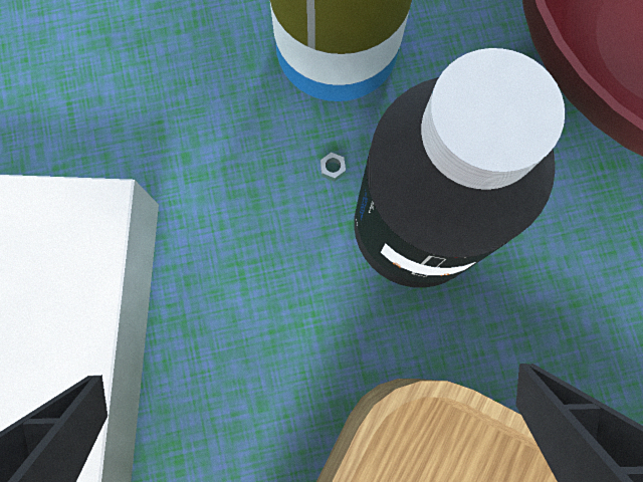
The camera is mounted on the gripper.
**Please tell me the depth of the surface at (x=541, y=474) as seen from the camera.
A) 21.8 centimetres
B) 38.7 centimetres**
A

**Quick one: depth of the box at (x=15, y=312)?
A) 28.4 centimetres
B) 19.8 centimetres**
B

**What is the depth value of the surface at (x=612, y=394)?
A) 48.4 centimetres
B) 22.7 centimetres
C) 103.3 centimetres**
B

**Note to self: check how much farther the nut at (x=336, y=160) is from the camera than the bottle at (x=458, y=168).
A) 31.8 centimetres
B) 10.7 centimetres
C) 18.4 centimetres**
B

